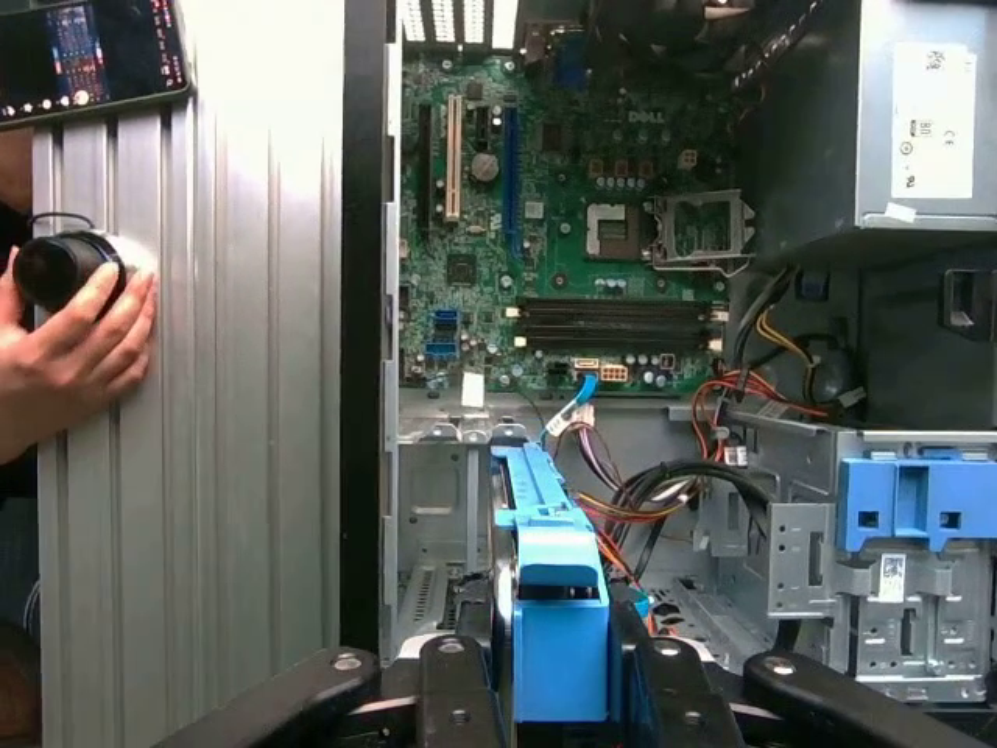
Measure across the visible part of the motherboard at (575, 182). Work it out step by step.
Physical span: about 24.2 cm
Endpoints: (572, 389), (578, 40)
Apparent span = sqrt((578 - 572)^2 + (389 - 40)^2) = 349 px
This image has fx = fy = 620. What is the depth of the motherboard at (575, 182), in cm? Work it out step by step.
Depth = focal length * physical span / apparent span = 620 * 24.2 / 349 = 43.0 cm
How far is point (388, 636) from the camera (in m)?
0.305
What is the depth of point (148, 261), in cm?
45.5
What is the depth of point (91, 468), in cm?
45.5
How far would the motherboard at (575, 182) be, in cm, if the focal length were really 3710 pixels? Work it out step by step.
Depth = focal length * physical span / apparent span = 3710 * 24.2 / 349 = 257.3 cm
